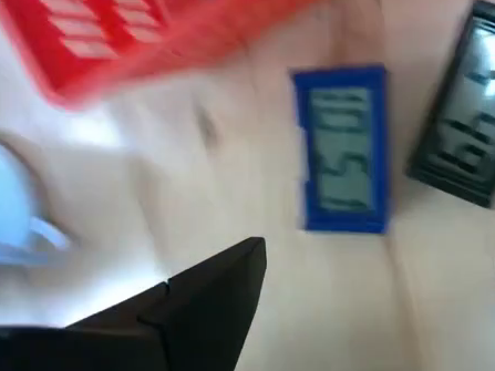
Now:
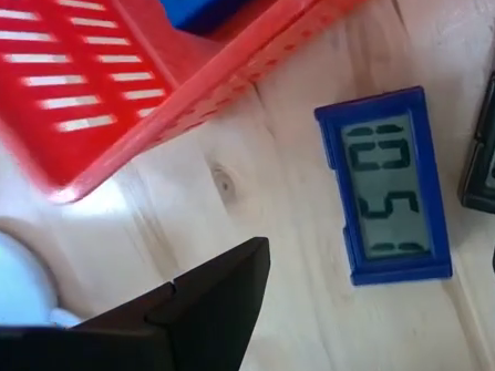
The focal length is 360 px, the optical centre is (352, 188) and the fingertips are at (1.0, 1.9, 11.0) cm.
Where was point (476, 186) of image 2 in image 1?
[419, 159]
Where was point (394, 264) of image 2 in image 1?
[341, 217]
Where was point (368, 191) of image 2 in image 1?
[328, 150]
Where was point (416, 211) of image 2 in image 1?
[366, 173]
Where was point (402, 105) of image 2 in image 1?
[365, 79]
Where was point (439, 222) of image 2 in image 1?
[382, 185]
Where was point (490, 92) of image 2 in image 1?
[442, 79]
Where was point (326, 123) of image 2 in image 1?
[300, 86]
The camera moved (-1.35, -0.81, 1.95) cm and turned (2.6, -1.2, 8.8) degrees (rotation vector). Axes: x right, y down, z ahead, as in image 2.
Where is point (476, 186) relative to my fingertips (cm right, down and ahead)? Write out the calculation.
Same point in image 1: (419, 159)
Lens distortion: small
With the camera's turn undone = (419, 159) rotated by (-2.6, 1.2, -8.8) degrees = (423, 165)
Shift in x = 423 - 476 = -53 px
Pixels from centre = 423 - 352 = 71 px
Depth = (focal length * move right - pixels from centre * move ahead) / shift = (360 * (-1.35) - 71 * 1.95) / (-53) = (-486 - 138.45) / (-53) = -624.45 / (-53) = 11.8 cm
Right of the camera = (x - centre x) * depth / focal length = (476 - 352) * 11.8 / 360 = 4.1 cm
Down from the camera = (y - centre y) * depth / focal length = (186 - 188) * 11.8 / 360 = -0.1 cm
From the fingertips = (right, down, depth) - fingertips = (4.1, -0.1, 11.8) - (1.0, 1.9, 11.0) = (3.1, -2.0, 0.8) cm
If I closed now, would that point be between the fingertips? maybe
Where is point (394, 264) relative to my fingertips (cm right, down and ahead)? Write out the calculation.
Same point in image 1: (341, 217)
Lens distortion: small
With the camera's turn undone = (341, 217) rotated by (-2.6, 1.2, -8.8) degrees = (354, 234)
Shift in x = 354 - 394 = -40 px
Pixels from centre = 354 - 352 = 2 px
Depth = (focal length * move right - pixels from centre * move ahead) / shift = (360 * (-1.35) - 2 * 1.95) / (-40) = (-486 - 3.9) / (-40) = -489.9 / (-40) = 12.2 cm
Right of the camera = (x - centre x) * depth / focal length = (394 - 352) * 12.2 / 360 = 1.4 cm
Down from the camera = (y - centre y) * depth / focal length = (264 - 188) * 12.2 / 360 = 2.6 cm
From the fingertips = (right, down, depth) - fingertips = (1.4, 2.6, 12.2) - (1.0, 1.9, 11.0) = (0.4, 0.7, 1.2) cm
If I closed now, would that point be between the fingertips? maybe
